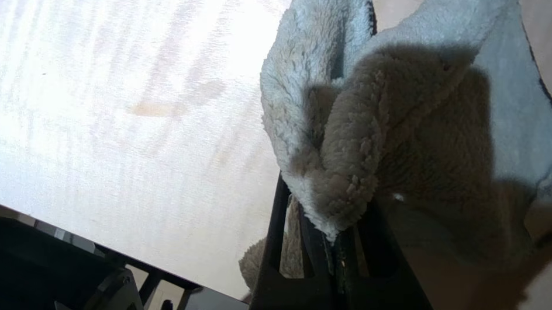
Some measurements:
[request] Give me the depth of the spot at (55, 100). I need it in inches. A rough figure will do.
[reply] 10 in
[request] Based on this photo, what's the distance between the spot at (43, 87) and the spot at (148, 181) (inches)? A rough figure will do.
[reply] 3 in
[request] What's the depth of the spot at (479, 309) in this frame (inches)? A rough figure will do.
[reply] 9 in
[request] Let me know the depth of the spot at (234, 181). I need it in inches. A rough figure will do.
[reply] 9 in
